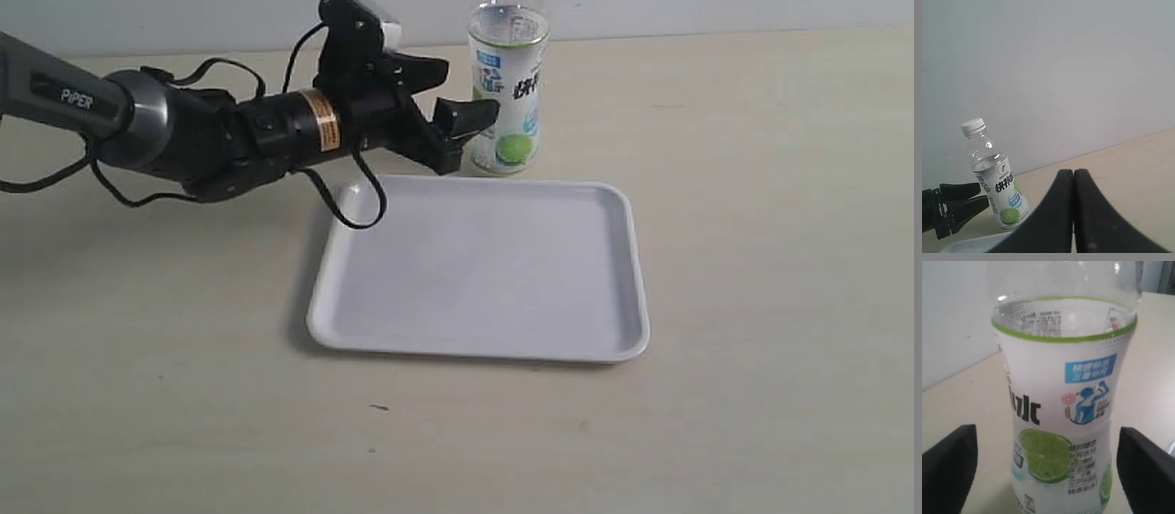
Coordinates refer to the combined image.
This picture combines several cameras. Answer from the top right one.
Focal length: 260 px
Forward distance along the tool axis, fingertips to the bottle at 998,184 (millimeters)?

298 mm ahead.

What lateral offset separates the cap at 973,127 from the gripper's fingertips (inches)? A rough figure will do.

Maybe 6 in to the left.

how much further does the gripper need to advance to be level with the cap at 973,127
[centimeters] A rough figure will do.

About 31 cm.

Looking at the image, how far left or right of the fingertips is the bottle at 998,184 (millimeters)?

Looks like 129 mm to the left.

